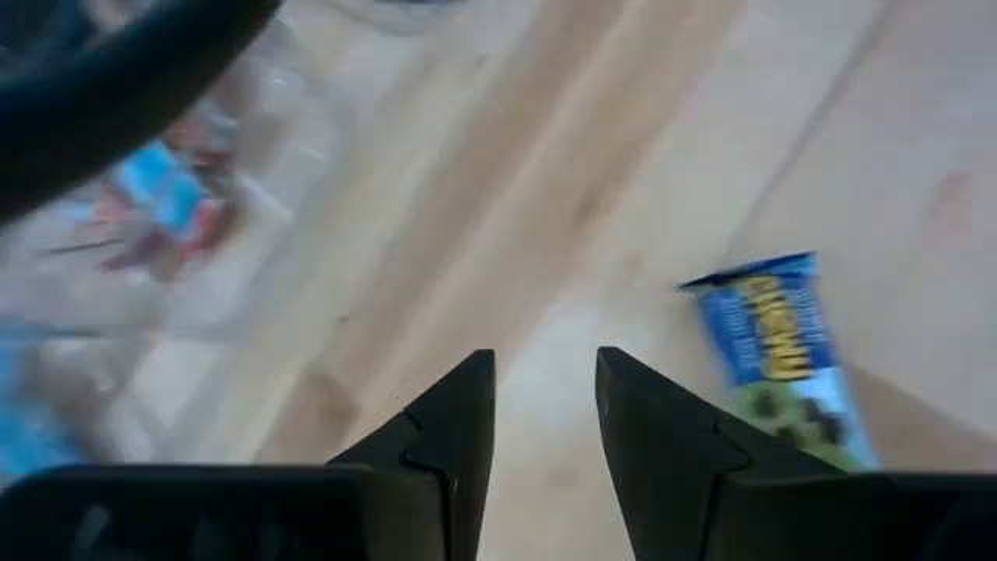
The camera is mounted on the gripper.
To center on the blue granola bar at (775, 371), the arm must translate right.
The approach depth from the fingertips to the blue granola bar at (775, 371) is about 3.6 cm.
